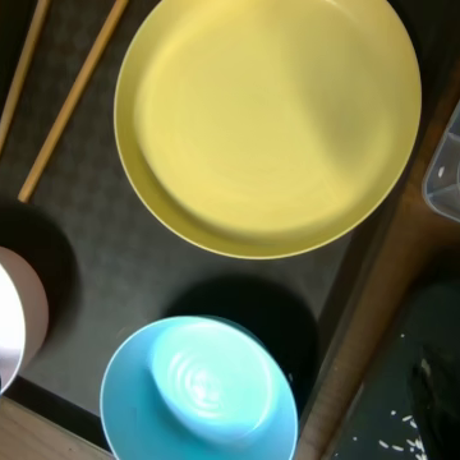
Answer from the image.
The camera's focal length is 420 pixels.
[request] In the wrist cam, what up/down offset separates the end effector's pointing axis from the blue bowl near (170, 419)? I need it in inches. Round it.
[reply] Down 7 inches.
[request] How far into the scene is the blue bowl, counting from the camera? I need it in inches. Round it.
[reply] Approx. 11 inches.
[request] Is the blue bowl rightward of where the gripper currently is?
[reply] No.
